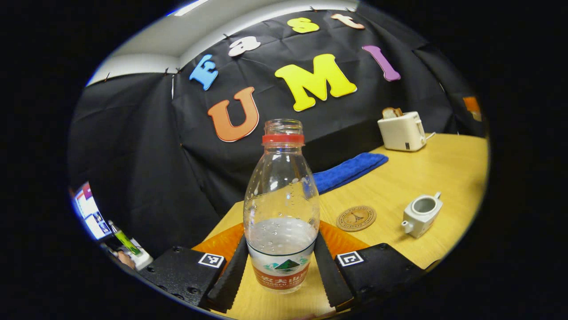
Input: Which object lies further away from the lens, the spot at pixel (200, 127) or the spot at pixel (256, 245)?
Output: The spot at pixel (200, 127)
Input: The spot at pixel (262, 61) or the spot at pixel (184, 80), which one's closer?
Output: The spot at pixel (262, 61)
Input: Judge whether the spot at pixel (230, 143) lies more than 20 inches away from the camera. Reply YES or NO.
Output: YES
Input: How far away from the viewer does the spot at pixel (210, 131) sit? No need to be exact.
Output: About 27 inches
Input: How far does the spot at pixel (391, 206) lie from the point of view of this shot? No need to be exact.
Output: About 9 inches
